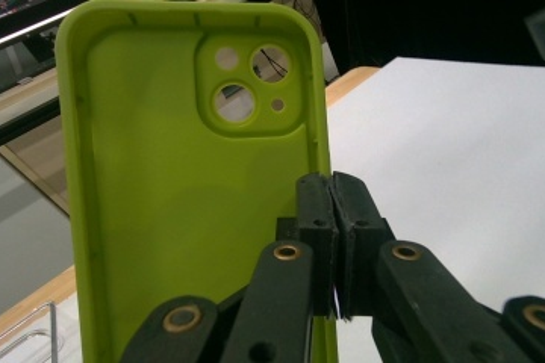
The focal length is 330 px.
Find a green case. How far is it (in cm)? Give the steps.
Pixel: (183, 176)
Opposite edges: (69, 184), (327, 161)
Size in pixels = sqrt((327 - 69)**2 + (184 - 161)**2) = 259 px
True size ~ 7.3 cm
Depth = focal length * true size / size in pixels = 330 * 7.3 / 259 = 9.3 cm
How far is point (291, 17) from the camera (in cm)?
9.9
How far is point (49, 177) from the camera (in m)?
1.223
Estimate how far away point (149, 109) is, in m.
0.101
